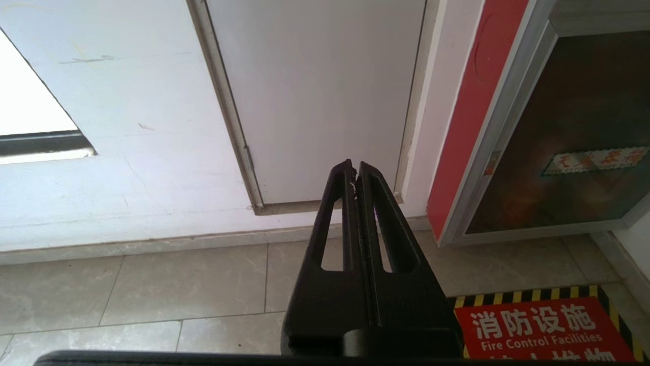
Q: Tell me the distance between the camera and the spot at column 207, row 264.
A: about 53.0 inches
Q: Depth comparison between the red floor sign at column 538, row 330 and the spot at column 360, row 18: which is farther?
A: the red floor sign at column 538, row 330
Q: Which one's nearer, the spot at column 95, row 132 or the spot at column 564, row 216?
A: the spot at column 95, row 132
